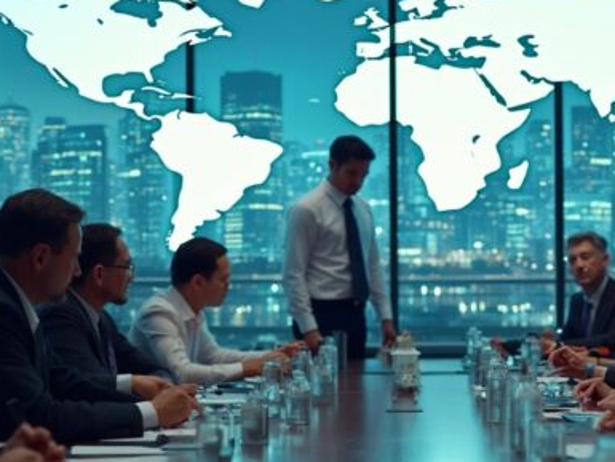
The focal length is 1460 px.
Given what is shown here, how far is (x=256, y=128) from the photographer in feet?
26.9

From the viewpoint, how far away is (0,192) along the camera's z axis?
825 centimetres

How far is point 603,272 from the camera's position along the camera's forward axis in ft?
22.3

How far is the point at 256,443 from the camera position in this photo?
3.30 metres

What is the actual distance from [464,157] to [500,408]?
175 inches

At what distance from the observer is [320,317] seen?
6.85 m

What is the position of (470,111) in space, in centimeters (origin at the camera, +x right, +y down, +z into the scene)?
(91, -67, 816)

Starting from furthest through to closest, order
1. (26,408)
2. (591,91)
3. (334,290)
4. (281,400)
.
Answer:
(591,91)
(334,290)
(281,400)
(26,408)

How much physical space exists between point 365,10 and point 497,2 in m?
0.74

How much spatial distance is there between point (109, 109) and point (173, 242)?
0.82 meters

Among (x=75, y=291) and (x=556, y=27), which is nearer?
(x=75, y=291)

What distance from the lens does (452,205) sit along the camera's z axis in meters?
8.20

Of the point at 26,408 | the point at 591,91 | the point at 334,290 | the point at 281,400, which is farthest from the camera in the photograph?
the point at 591,91

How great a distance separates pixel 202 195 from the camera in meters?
8.24

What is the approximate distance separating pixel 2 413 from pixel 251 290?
16.5 feet

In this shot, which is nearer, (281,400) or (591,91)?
(281,400)

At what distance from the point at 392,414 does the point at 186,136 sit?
14.5ft

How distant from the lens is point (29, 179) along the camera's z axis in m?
8.25

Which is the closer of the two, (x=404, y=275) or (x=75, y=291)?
(x=75, y=291)

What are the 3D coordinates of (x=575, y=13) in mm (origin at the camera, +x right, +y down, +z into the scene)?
(1479, -1199, 8019)

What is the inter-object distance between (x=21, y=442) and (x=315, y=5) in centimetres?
589

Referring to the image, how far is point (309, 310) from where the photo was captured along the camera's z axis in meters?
6.63

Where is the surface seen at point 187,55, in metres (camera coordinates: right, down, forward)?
(-0.66, -0.97, 8.17)
